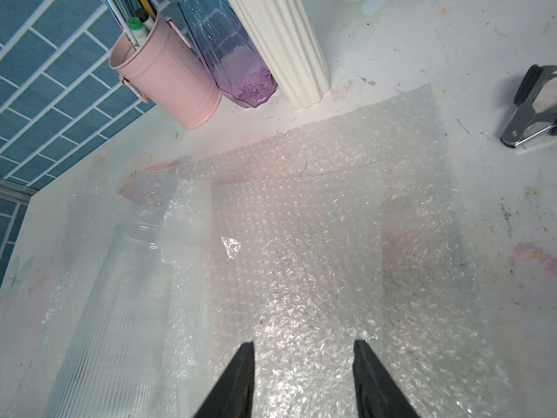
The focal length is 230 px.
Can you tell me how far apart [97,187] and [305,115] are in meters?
0.452

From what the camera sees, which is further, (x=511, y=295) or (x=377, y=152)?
(x=377, y=152)

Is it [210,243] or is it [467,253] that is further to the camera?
[210,243]

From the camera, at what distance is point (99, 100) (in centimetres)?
52.3

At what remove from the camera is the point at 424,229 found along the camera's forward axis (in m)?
0.184

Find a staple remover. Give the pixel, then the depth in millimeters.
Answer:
(553, 112), 169 millimeters

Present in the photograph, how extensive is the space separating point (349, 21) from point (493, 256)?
1.045ft

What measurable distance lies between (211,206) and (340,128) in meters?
0.186

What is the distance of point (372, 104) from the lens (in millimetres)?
252

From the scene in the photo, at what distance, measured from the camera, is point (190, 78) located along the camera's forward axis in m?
0.355

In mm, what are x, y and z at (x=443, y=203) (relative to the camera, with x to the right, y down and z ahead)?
(136, -4, 183)

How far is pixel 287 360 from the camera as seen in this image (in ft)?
0.654

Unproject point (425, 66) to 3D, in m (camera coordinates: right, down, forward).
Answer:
(0.154, -0.138, 0.237)

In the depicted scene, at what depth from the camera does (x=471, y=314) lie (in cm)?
15.0

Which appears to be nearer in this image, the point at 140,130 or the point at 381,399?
the point at 381,399

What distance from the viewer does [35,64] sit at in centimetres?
45.7

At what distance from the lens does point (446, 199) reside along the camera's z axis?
0.599ft

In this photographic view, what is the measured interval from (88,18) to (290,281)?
50.6 centimetres
